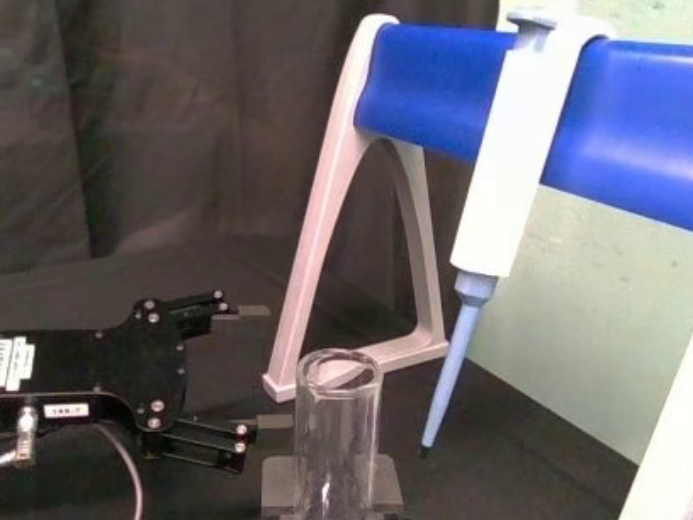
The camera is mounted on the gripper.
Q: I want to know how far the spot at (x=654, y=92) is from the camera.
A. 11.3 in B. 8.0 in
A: A. 11.3 in
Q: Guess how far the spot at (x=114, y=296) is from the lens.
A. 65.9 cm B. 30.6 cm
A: A. 65.9 cm
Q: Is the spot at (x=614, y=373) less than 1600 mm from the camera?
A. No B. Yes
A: B. Yes
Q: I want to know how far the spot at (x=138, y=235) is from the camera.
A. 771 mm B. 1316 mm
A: A. 771 mm
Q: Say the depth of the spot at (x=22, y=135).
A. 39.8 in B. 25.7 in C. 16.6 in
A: B. 25.7 in
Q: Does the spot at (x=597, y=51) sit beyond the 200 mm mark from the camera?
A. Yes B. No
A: A. Yes
